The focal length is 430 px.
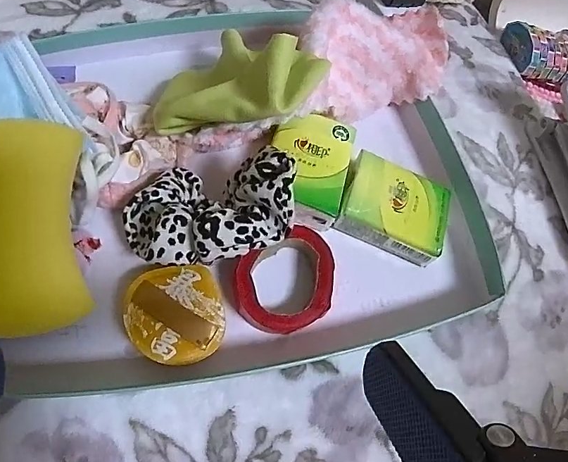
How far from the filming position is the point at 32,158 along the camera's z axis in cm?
15.8

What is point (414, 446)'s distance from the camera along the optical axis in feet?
0.29

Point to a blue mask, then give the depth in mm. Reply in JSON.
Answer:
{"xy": [4, 86], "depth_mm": 185}

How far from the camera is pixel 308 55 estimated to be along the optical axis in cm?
21.7

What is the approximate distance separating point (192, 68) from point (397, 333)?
22.2 cm

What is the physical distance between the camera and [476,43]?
37.5cm

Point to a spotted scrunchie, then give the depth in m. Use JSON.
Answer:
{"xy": [208, 212], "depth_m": 0.199}

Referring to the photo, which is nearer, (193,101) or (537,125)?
(193,101)

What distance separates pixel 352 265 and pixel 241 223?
8.5cm

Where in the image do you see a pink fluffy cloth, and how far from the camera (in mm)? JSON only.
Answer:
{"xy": [376, 49], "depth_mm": 249}

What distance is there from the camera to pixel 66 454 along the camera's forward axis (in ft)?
0.59

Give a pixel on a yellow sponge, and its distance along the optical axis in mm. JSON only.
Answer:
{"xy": [6, 229], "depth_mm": 149}

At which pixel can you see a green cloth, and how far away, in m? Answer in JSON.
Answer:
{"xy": [235, 89], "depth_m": 0.204}

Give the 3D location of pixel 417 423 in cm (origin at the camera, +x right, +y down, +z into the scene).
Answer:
(3.2, 4.2, 8.7)

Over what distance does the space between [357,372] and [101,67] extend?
0.26m

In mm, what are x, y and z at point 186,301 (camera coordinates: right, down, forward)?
(-47, 35, 207)

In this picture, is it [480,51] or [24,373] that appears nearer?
[24,373]

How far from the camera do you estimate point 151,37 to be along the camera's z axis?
27.7 cm

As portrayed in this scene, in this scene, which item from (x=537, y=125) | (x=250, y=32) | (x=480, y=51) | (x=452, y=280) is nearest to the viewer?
(x=452, y=280)

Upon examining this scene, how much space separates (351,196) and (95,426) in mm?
184

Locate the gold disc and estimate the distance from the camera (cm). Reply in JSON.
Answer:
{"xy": [172, 315], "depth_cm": 20.2}

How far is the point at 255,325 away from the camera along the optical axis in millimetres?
219

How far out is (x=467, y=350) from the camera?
246 millimetres
